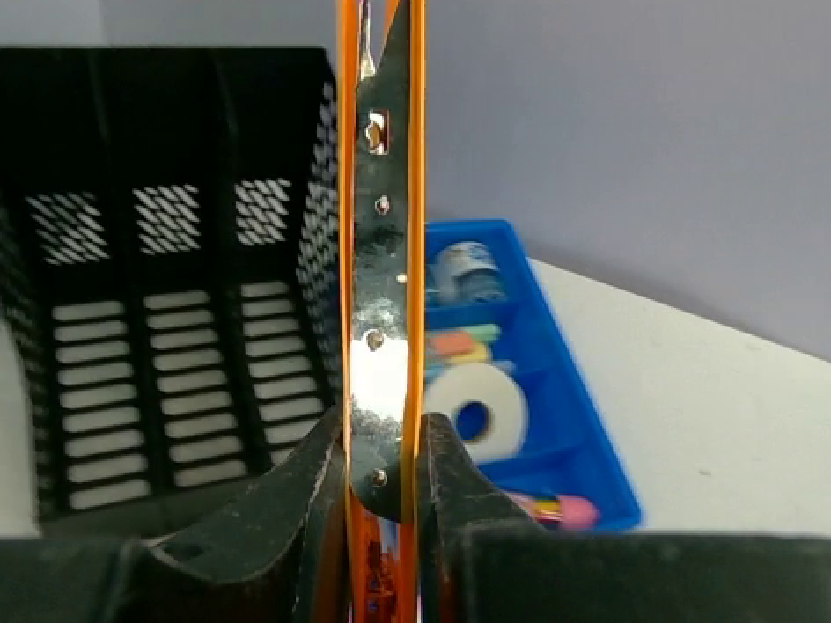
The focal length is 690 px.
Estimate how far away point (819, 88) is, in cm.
60.7
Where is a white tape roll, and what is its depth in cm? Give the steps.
Pixel: (467, 384)
Endpoints: (445, 372), (520, 446)
Apparent size = √((520 − 445)² + (446 − 372)²) = 105 px
True size ≈ 10.3 cm
Distance from the camera = focal length × true size ÷ apparent size = 690 × 10.3 ÷ 105 = 67.7 cm
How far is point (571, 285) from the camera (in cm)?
82.5
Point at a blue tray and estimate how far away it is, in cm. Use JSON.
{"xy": [567, 456], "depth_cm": 65.5}
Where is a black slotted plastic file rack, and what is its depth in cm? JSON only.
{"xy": [150, 187], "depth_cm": 58.0}
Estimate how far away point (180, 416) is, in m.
0.62
